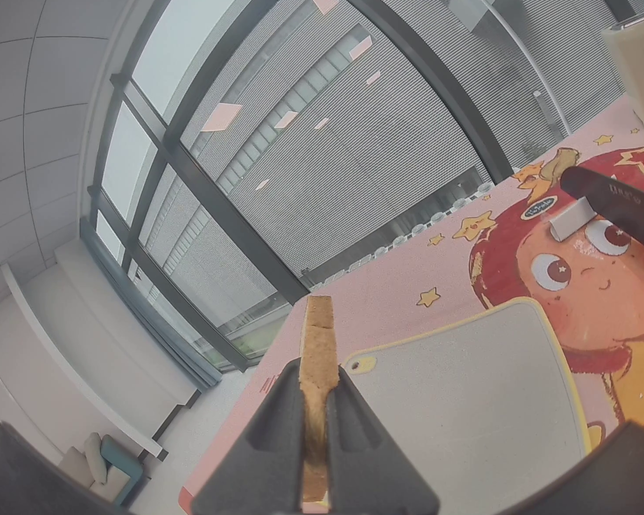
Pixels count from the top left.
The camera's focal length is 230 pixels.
Query: I'd like to know which is nearer the camera: the bread near 319,341 or the surface at 269,188. Use a full sentence.
Result: Of the bread near 319,341 and the surface at 269,188, the shallower in depth is the bread near 319,341.
Query: How far away from the viewer does the surface at 167,306 sit? Use a full sentence.
Result: From where the picture was taken, the surface at 167,306 is about 2.48m away.
Query: Estimate depth: the surface at 346,217. Answer in a sentence.
Result: The camera's distance to the surface at 346,217 comes out to 1.36m.
Query: The bread near 319,341 from the surface at 269,188, distance? Use a full sentence.
Result: The Euclidean distance from the bread near 319,341 to the surface at 269,188 measures 1.45m.
Query: Is it the case that the surface at 203,283 is closer to the camera than the surface at 355,369? Write 1 for yes and 0 for no.
Result: 0
Query: How far is the surface at 130,112 from me, looking through this camera? Use a full sentence.
Result: Relative to the camera, the surface at 130,112 sits at a depth of 1.34m.
Query: In this picture, how far from the camera is the surface at 191,222? Use a full sentence.
Result: Along the camera's viewing axis, the surface at 191,222 is 1.74m out.
